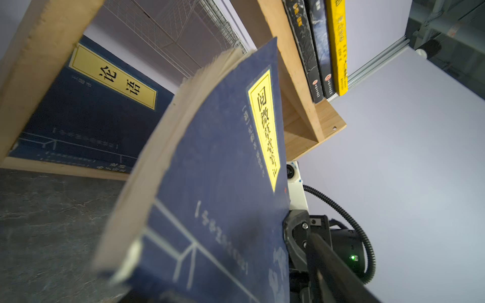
Prompt: If this photo were printed on thin paper and held up to a light, would the yellow book at pixel [337, 47] look to the right or left of the dark navy book at pixel [95, 119] when seen from the front? Return JSON.
Response: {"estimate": "right"}

Prompt: From the camera's view, the yellow book at pixel [337, 47] is on which side of the narrow yellow label at pixel [86, 62]: left or right? Return JSON.
Response: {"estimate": "right"}

Prompt: Printing this photo line by line beginning at the top, would the yellow book at pixel [337, 47] start printing later than the dark navy book at pixel [95, 119]? Return JSON.
Response: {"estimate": "no"}

